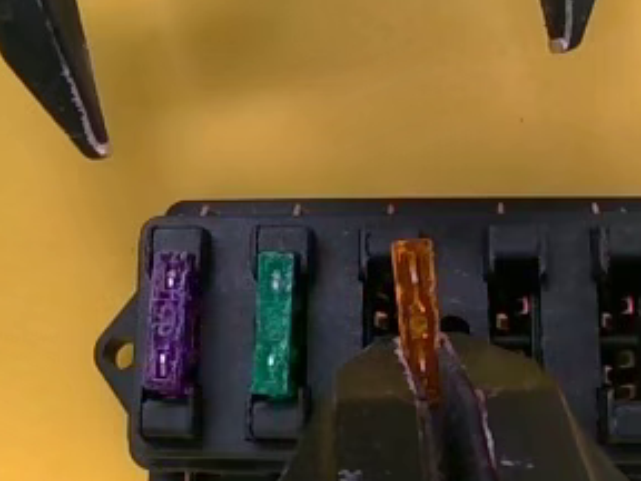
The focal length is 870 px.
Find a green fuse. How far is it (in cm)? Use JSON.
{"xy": [272, 364], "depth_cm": 11.5}
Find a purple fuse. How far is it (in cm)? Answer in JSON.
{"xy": [170, 368], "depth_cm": 11.6}
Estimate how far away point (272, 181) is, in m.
0.153
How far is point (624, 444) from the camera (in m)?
0.113
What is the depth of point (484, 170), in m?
0.151
